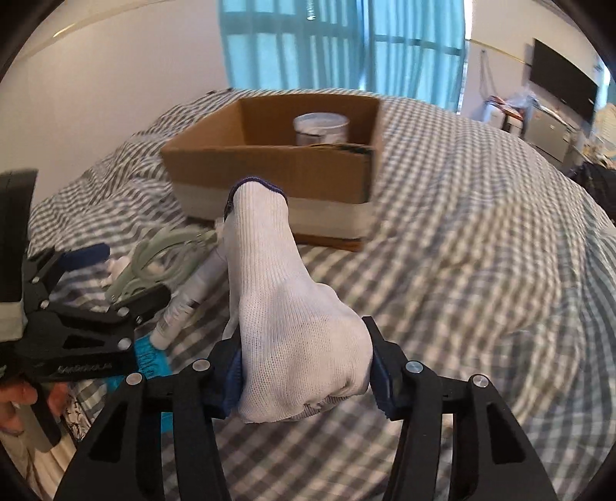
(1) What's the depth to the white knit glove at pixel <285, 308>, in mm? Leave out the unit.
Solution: 95
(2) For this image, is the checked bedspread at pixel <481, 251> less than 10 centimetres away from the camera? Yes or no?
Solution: No.
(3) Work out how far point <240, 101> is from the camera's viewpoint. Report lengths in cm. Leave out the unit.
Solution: 29.5
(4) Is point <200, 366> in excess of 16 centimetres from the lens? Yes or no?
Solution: No.
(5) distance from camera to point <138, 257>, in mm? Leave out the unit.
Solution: 180
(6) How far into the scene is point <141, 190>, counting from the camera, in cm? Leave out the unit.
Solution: 29.7
